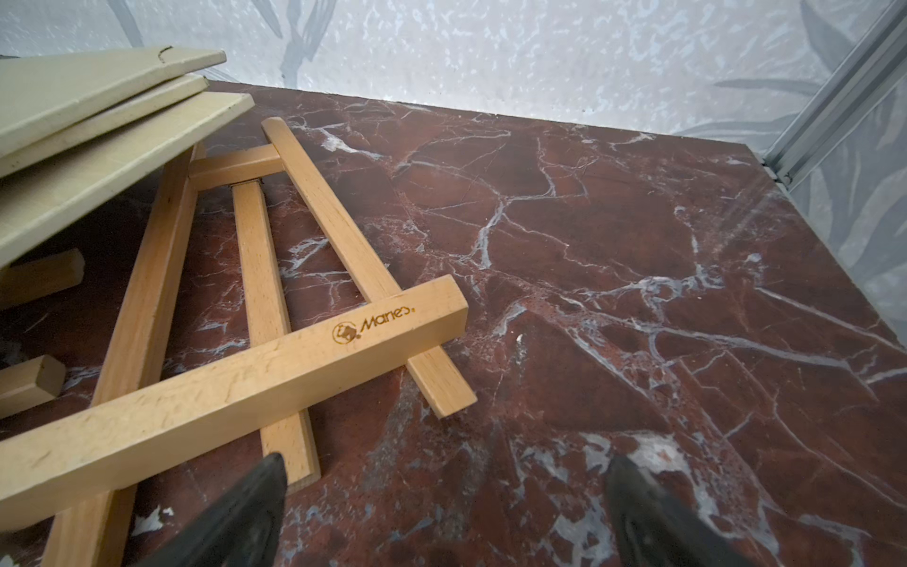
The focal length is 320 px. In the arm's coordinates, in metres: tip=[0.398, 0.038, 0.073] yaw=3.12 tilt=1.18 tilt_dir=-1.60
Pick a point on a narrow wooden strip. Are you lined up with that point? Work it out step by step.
Narrow wooden strip: at (105, 447)
Where the gripper would land if lowered straight down: (440, 506)
Gap right in the image ≈ -0.118 m
Gap up in the image ≈ 0.007 m
Image right, in the arm's axes = (cos(yaw), sin(yaw)) = (cos(3.12), sin(3.12)) = (-1.000, 0.022)
Image up, in the arm's axes = (-sin(yaw), cos(yaw)) = (-0.022, -1.000)
Move = gap right × image right + gap up × image up = -0.118 × (-1.000, 0.022) + 0.007 × (-0.022, -1.000) = (0.118, -0.010) m
Target = tip + move = (0.398, 0.038) + (0.118, -0.010) = (0.516, 0.028) m
Distance to move = √(0.118² + (-0.010)²) = 0.118 m
Lined up (within 0.02 m)? 0.118 ≥ 0.02, so no
